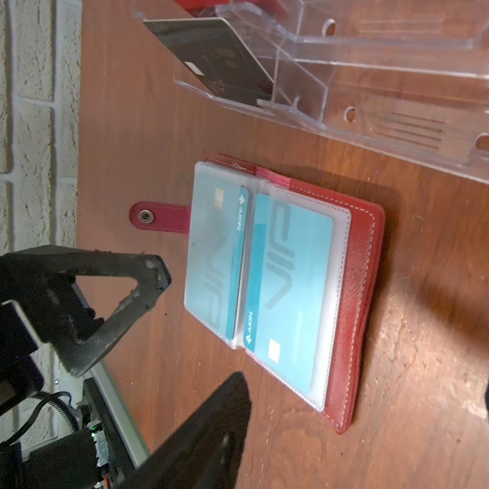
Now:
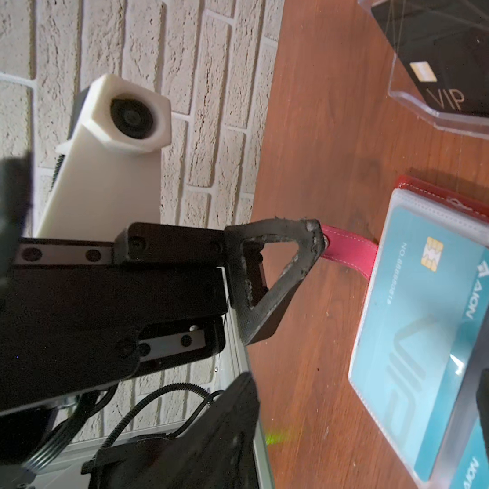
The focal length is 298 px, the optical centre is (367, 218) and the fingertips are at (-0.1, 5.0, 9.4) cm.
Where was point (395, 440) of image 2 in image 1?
[215, 327]
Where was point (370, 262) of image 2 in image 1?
[188, 220]
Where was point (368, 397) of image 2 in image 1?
[197, 311]
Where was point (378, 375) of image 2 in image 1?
[200, 292]
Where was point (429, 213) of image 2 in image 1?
[215, 173]
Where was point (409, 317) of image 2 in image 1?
[213, 244]
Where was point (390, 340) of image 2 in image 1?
[204, 263]
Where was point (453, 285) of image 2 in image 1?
[230, 214]
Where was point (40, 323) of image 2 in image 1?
out of view
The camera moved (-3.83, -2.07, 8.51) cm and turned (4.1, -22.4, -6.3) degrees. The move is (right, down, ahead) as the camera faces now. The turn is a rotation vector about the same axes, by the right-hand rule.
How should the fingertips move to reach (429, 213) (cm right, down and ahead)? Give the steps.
Same point in image 1: (215, 173)
Lens distortion: small
Corrected for the turn = (215, 173) rotated by (-4.1, 22.4, 6.3) degrees = (347, 190)
Parallax in x = 347 - 429 = -82 px
Pixels from centre = 347 - 367 = -20 px
Depth = (focal length · move right - pixels from centre · move ahead) / parallax = (298 · (-3.83) - (-20) · 8.51) / (-82) = (-1141.34 - (-170.2)) / (-82) = -971.14 / (-82) = 11.8 cm
Right of the camera = (x - centre x) · depth / focal length = (429 - 367) · 11.8 / 298 = 2.5 cm
Down from the camera = (y - centre y) · depth / focal length = (213 - 218) · 11.8 / 298 = -0.2 cm
Offset = (right, down, depth) - fingertips = (2.5, -0.2, 11.8) - (-0.1, 5.0, 9.4) = (2.6, -5.2, 2.4) cm
Between the fingers? no
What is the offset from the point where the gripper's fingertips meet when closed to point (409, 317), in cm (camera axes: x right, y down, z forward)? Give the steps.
Same point in image 1: (213, 244)
Lens distortion: small
Corrected for the turn = (213, 244) rotated by (-4.1, 22.4, 6.3) degrees = (338, 252)
Parallax in x = 338 - 409 = -71 px
Pixels from centre = 338 - 367 = -29 px
Depth = (focal length · move right - pixels from centre · move ahead) / parallax = (298 · (-3.83) - (-29) · 8.51) / (-71) = (-1141.34 - (-246.79)) / (-71) = -894.55 / (-71) = 12.6 cm
Right of the camera ≈ 1.8 cm
Down from the camera ≈ 3.9 cm
Offset = (right, down, depth) - fingertips = (1.8, 3.9, 12.6) - (-0.1, 5.0, 9.4) = (1.9, -1.1, 3.2) cm
Between the fingers? no
